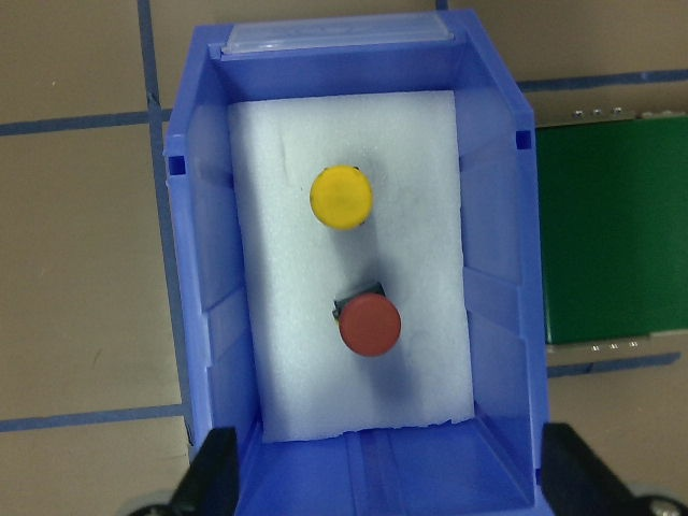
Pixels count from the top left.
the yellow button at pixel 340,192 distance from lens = 30.2 centimetres
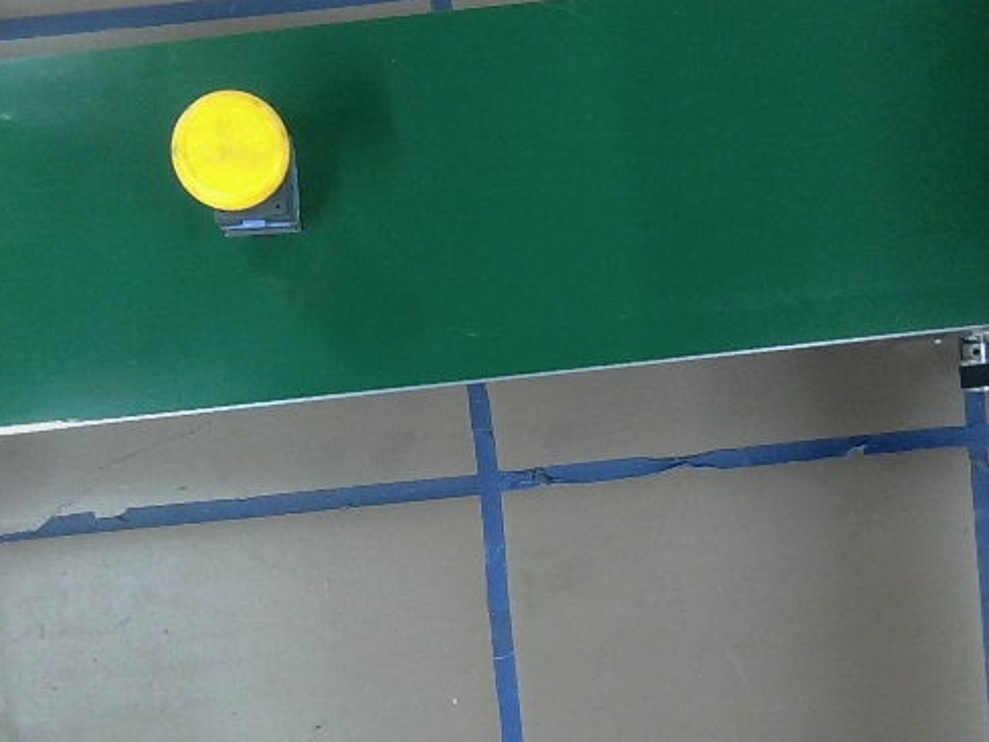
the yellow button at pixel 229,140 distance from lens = 31.8 centimetres
